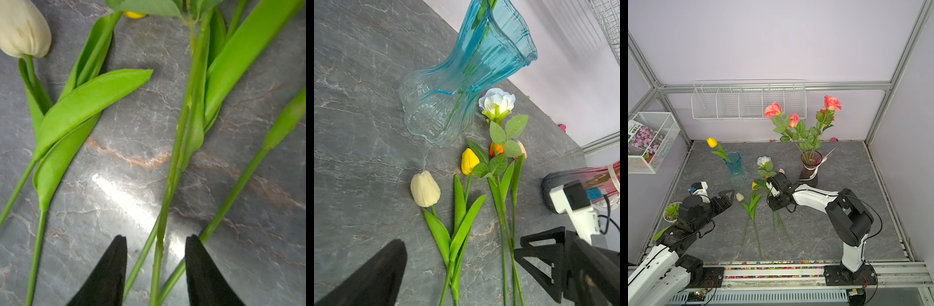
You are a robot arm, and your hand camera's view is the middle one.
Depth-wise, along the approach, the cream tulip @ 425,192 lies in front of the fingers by 11cm.
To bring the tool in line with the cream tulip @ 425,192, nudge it left.
